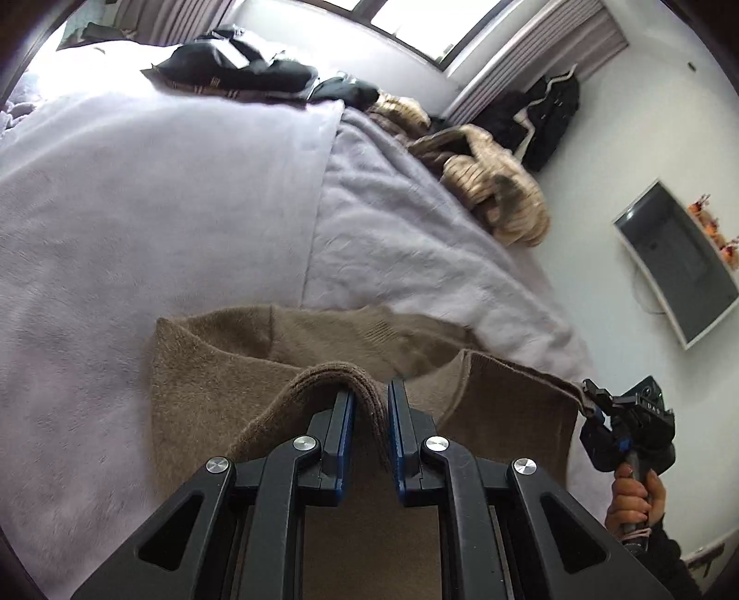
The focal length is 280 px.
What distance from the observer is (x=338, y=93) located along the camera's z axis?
22.64 inches

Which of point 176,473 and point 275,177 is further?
point 275,177

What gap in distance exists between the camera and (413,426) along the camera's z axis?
0.087m

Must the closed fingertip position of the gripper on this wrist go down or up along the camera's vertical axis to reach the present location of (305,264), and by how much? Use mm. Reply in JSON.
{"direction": "up", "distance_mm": 83}

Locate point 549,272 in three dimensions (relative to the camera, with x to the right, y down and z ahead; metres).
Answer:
(1.014, -0.247, 1.396)

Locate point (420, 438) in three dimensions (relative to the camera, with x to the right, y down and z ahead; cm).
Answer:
(1.5, 3.8, 8.1)

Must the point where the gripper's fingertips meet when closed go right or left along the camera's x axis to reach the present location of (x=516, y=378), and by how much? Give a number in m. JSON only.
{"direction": "right", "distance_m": 0.111}

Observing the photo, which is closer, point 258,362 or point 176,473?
point 176,473

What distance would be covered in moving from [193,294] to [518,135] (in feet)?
5.830

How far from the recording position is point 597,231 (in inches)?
43.95

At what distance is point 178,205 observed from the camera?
0.656 ft

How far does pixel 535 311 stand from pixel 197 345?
517 millimetres

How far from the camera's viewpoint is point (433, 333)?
0.926 ft

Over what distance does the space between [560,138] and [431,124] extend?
4.148 feet

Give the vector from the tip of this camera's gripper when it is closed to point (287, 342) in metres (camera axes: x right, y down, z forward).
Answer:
(-0.061, -0.015, 0.070)

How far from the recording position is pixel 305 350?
0.206 metres

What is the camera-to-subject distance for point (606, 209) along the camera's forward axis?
1.060m

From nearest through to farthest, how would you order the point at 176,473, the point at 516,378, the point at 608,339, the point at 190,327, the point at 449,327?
1. the point at 176,473
2. the point at 190,327
3. the point at 516,378
4. the point at 449,327
5. the point at 608,339

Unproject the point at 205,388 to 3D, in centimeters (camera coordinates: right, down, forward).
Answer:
(-10.1, 4.4, 14.9)

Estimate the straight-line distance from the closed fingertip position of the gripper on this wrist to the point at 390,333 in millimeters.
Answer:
127

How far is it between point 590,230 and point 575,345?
3.585ft

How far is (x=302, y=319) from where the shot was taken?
0.223 meters

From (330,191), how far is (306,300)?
0.646 ft

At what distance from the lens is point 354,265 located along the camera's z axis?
29.3 centimetres

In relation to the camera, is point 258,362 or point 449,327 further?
point 449,327

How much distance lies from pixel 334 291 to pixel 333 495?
21.7cm

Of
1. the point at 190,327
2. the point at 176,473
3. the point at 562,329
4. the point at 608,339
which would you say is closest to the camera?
the point at 176,473
